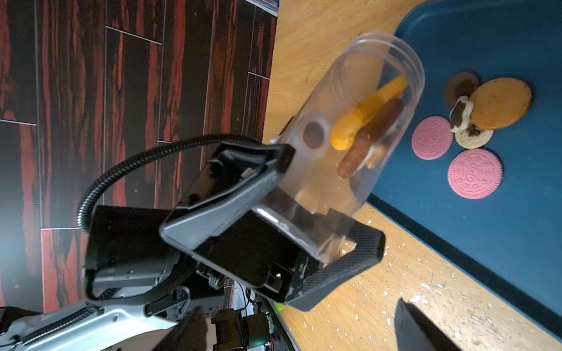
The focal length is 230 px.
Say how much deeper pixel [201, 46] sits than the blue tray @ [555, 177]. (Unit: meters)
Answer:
0.510 m
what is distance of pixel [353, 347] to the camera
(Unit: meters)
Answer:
0.320 m
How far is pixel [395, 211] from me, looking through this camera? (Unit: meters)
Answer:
0.270 m
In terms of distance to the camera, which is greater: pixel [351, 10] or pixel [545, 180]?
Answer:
Pixel [351, 10]
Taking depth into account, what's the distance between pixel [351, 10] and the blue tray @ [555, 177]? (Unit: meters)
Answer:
0.345 m
